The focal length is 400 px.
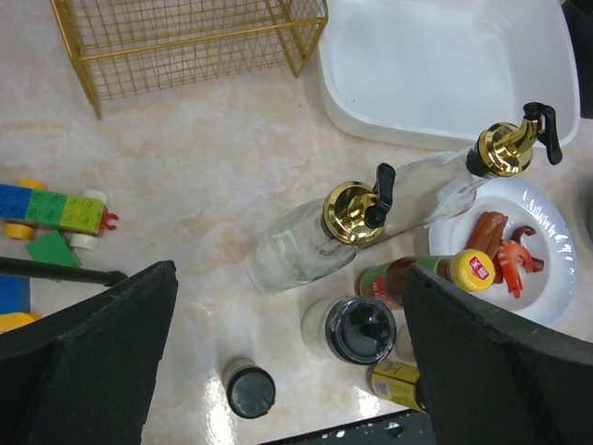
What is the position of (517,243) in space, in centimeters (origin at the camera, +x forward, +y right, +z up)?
(52.0, 28.4, -2.7)

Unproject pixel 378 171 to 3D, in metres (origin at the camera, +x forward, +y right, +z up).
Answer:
(0.202, 0.041, 0.026)

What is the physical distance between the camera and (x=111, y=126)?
1.502 feet

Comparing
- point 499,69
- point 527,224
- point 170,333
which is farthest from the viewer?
point 499,69

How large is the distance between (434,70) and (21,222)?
0.56 metres

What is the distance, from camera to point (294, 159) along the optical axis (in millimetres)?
505

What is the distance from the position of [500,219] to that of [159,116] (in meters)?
0.44

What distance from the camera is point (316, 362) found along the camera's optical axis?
0.45 metres

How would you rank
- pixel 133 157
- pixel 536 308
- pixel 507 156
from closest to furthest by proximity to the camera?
1. pixel 507 156
2. pixel 133 157
3. pixel 536 308

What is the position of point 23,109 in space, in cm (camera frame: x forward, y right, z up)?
(43.9, -30.8, 12.7)

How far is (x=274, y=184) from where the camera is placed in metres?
0.49

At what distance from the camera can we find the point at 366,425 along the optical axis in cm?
45.0

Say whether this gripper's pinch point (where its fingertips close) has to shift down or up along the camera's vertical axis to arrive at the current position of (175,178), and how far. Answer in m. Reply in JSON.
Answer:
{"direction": "up", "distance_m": 0.071}

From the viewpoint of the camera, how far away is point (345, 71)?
0.55 metres

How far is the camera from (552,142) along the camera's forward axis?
0.751ft

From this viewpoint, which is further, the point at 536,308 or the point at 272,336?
the point at 536,308

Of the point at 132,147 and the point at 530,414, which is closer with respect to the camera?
the point at 530,414

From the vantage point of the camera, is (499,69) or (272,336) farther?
(499,69)

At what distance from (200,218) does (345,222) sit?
0.28 meters

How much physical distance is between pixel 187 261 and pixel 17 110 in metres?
0.26

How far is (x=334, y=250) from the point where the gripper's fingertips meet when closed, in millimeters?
91

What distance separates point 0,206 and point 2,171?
0.247 feet

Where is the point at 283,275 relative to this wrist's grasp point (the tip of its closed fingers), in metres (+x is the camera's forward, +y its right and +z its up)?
(0.158, -0.006, -0.022)

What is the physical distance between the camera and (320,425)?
0.44 metres

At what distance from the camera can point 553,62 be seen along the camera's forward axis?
569mm

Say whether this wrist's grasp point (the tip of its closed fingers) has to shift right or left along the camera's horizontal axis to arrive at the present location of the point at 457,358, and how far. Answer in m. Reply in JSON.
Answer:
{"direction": "right", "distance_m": 0.044}

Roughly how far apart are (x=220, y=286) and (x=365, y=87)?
13.00 inches
